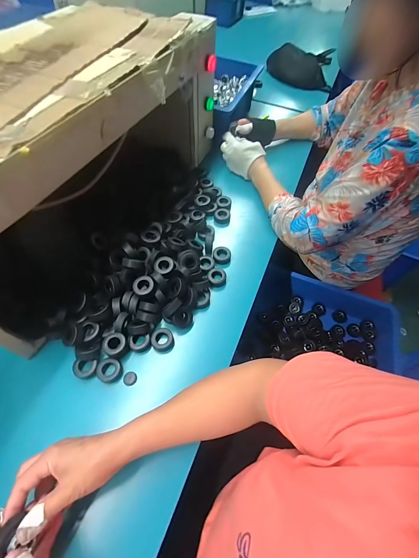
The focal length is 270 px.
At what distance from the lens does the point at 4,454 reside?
0.413 m

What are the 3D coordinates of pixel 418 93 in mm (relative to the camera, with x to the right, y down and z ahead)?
(394, -351, 507)

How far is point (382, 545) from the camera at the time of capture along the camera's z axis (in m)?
0.166

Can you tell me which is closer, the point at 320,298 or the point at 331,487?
the point at 331,487

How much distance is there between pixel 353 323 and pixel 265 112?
0.857 metres

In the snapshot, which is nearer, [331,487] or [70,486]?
[331,487]

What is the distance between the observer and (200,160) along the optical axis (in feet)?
2.511

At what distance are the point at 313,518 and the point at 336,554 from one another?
2.6 cm

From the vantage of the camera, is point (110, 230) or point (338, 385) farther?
point (110, 230)

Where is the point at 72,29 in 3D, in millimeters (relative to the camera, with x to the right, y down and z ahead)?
(-249, -453, 488)

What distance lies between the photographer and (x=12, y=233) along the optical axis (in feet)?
1.580

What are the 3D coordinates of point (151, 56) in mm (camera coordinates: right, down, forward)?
(-96, -372, 448)

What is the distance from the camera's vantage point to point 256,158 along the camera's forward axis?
683 mm

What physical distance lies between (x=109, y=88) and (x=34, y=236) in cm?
29.2

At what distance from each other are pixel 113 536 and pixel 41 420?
0.720 ft

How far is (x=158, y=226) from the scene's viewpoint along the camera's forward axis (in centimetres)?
55.9

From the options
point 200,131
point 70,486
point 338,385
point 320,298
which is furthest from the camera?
point 320,298

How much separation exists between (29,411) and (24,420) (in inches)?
0.51

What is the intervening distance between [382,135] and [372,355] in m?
0.586

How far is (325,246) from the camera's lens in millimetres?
579

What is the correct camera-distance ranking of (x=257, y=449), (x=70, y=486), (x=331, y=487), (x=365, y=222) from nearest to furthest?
(x=331, y=487) < (x=70, y=486) < (x=257, y=449) < (x=365, y=222)

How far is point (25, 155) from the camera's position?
0.307 metres

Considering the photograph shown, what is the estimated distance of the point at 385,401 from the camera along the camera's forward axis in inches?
8.66
